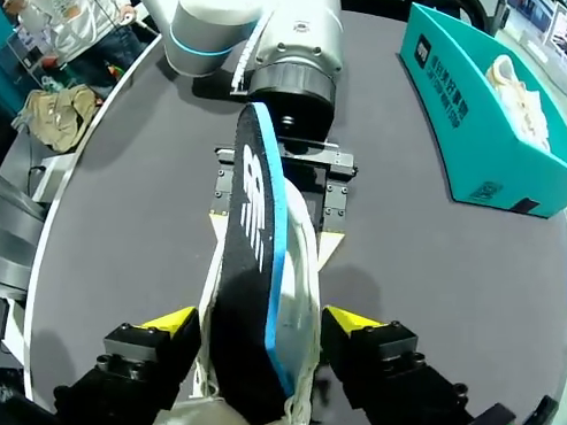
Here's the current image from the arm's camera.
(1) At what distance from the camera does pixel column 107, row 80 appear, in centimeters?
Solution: 91.9
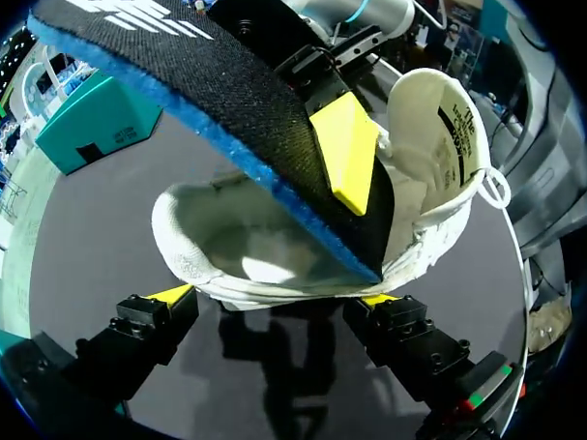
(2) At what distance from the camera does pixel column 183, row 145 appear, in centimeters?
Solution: 25.9
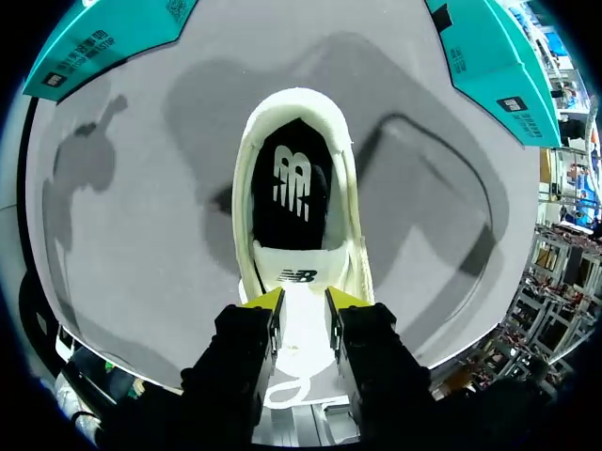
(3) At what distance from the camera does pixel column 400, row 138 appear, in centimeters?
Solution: 20.4
